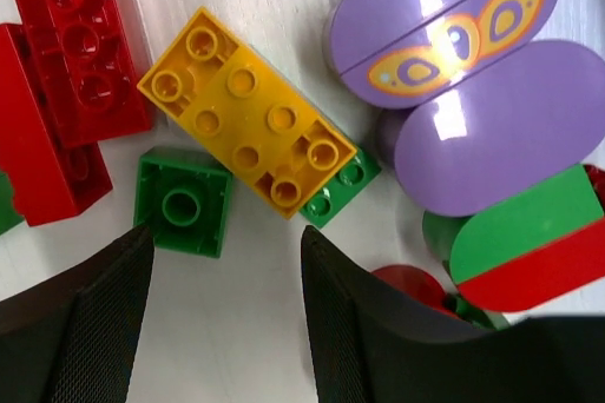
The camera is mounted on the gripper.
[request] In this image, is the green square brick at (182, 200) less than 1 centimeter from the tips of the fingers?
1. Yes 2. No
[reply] 2. No
